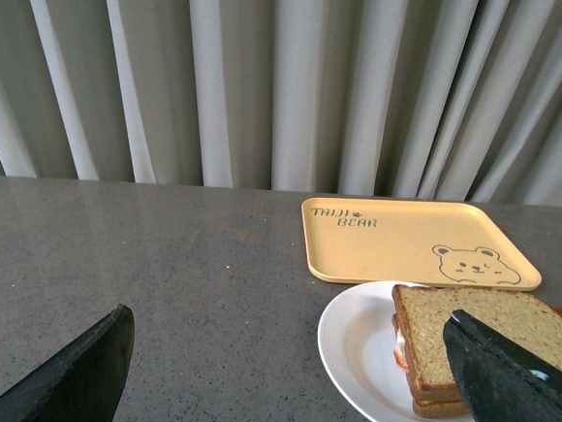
Input: sideways move needed to align with the bread near (517, 314)?
Output: right: 235 mm
Input: Which way should you move, and how far in each direction, so you point directly at the plate near (356, 330)?
Output: right: 103 mm and down: 221 mm
Input: Is the bread near (517, 314) beyond where the jaws end up after a 100 mm advance along their pointing direction? Return a boolean.
Output: true
Input: fingertips to the plate near (356, 330), forward component along the gripper's axis only?
Output: 230 mm
